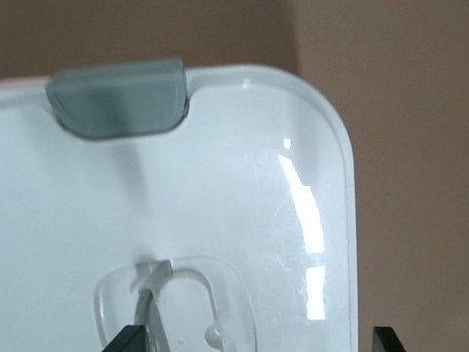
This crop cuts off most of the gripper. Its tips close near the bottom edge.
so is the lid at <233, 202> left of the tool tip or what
yes

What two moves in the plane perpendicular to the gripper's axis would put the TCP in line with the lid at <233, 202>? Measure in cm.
left: 1.8cm and up: 5.7cm

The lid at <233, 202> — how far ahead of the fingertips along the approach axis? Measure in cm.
5.8cm

